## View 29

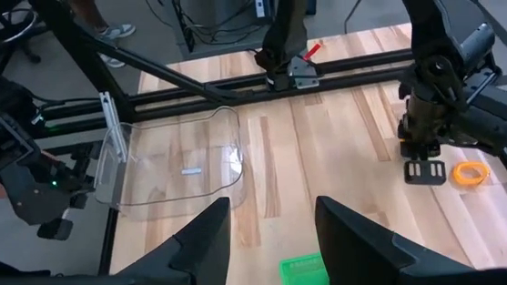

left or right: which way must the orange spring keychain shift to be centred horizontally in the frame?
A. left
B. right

A

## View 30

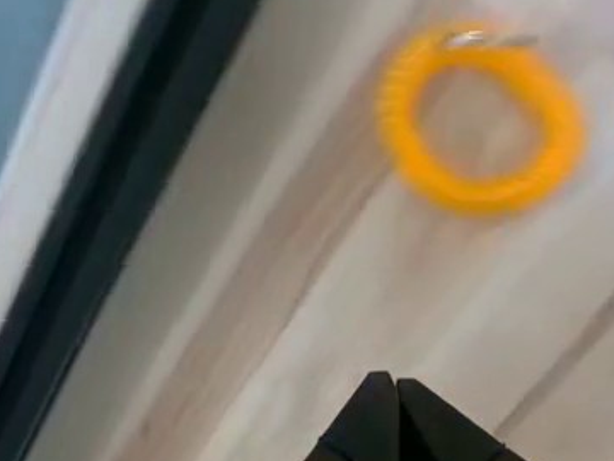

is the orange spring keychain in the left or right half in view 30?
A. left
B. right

B

